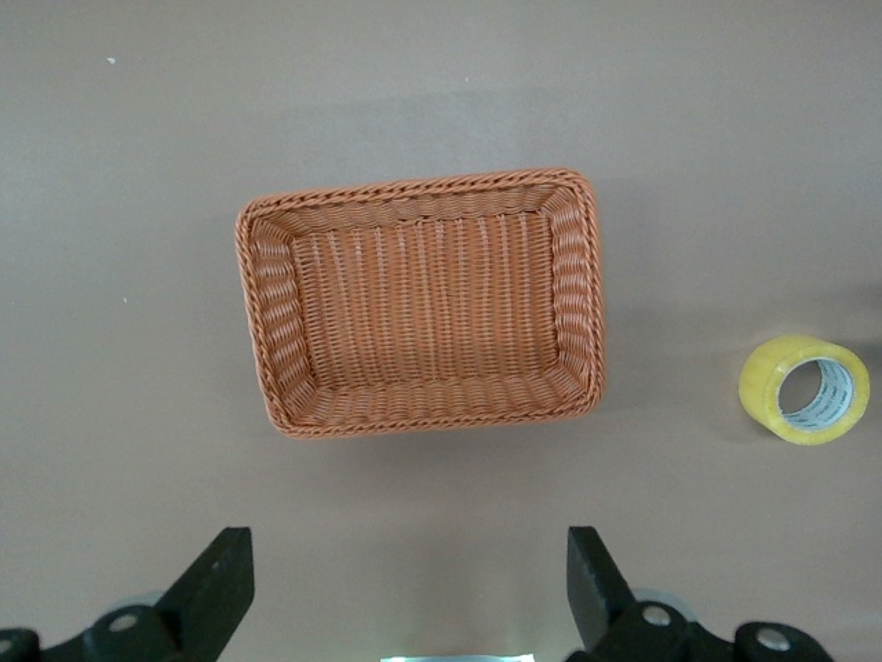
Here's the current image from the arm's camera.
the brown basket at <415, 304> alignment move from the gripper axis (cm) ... left by 2.2, up by 6.1
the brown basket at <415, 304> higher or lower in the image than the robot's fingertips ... higher
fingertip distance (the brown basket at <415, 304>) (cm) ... 42.1
